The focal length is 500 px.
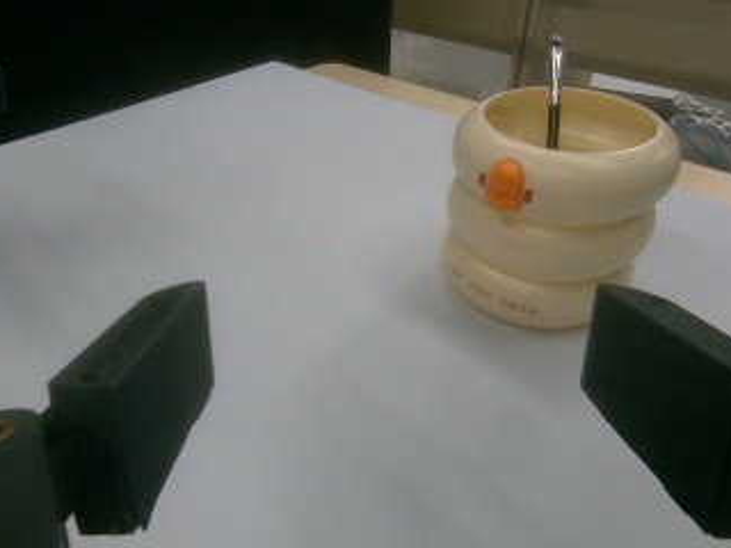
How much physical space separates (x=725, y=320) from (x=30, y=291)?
40.1cm

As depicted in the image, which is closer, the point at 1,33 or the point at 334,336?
the point at 334,336

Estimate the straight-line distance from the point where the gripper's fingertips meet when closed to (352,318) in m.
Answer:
0.166

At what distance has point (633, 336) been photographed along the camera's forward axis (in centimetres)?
8.8

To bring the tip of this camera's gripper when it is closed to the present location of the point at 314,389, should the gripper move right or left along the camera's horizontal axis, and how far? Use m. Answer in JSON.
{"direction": "left", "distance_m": 0.030}

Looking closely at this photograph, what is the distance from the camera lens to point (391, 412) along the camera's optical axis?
22.9 centimetres

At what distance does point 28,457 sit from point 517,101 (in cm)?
26.9

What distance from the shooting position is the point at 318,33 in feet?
3.915

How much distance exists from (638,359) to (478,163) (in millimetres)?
153

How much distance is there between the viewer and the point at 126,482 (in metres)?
0.066

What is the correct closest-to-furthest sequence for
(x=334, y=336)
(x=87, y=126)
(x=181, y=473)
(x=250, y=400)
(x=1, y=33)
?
(x=181, y=473) → (x=250, y=400) → (x=334, y=336) → (x=87, y=126) → (x=1, y=33)

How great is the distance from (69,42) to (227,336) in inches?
28.45

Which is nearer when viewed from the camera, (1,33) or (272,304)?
(272,304)

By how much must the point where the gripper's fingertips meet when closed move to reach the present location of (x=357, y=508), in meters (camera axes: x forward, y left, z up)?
(0.083, 0.009, -0.086)

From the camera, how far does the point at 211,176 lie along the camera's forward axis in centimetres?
40.5

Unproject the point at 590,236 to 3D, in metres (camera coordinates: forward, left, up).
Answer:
(0.223, -0.100, 0.017)

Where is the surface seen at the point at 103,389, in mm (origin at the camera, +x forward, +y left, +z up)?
(62, 33, -15)

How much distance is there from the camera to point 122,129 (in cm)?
48.5

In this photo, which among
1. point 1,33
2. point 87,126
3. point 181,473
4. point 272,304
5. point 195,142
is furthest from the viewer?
point 1,33

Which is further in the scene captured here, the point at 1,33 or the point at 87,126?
the point at 1,33

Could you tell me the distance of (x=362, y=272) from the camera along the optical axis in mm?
307

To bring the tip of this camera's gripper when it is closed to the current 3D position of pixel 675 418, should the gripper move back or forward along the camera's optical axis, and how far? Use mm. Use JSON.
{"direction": "back", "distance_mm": 34}

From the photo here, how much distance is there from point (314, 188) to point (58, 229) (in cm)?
18.9

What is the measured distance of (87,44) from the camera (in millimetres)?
767

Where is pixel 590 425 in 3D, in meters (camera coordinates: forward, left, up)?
(0.221, -0.099, -0.067)

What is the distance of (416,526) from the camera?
190 mm
